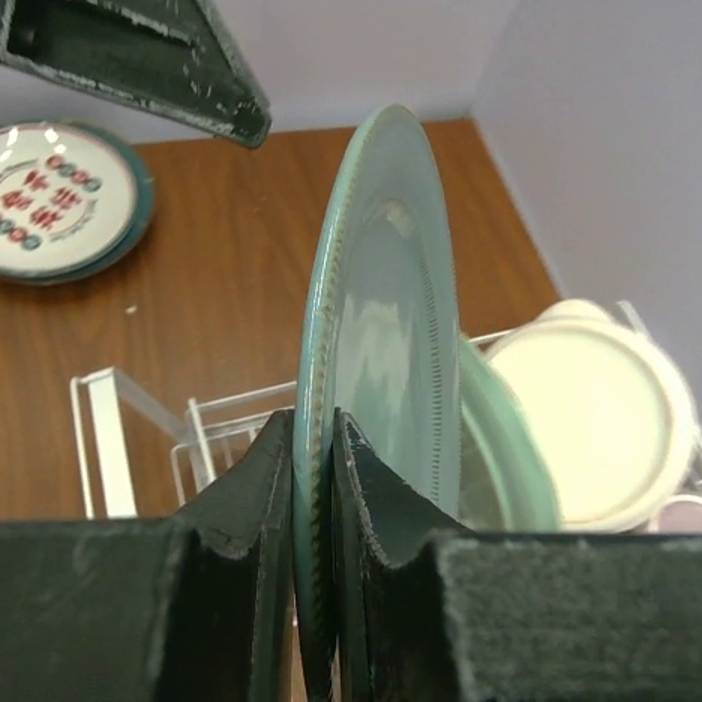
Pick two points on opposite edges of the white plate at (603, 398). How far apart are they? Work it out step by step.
Real size: about 16.4 cm
Edges: (565, 320), (652, 514)
Size in pixels = sqrt((652 - 565)^2 + (514 - 320)^2) = 213 px
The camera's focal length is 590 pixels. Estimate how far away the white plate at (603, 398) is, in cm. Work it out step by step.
Distance = focal length * real size / size in pixels = 590 * 16.4 / 213 = 45.4 cm
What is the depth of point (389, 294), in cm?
21.7
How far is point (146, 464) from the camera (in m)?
0.536
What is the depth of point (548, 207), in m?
0.706
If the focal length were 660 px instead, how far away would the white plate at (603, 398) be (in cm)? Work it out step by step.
Distance = focal length * real size / size in pixels = 660 * 16.4 / 213 = 50.8 cm
